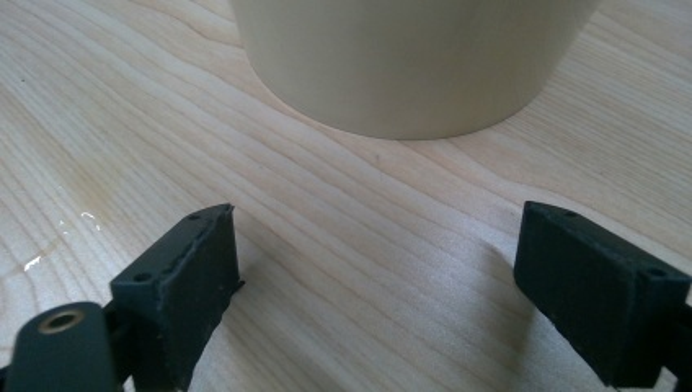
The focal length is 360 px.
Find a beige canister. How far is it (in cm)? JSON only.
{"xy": [395, 69], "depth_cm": 9.9}
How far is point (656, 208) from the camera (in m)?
0.110
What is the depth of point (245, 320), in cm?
9.5
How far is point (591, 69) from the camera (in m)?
0.141
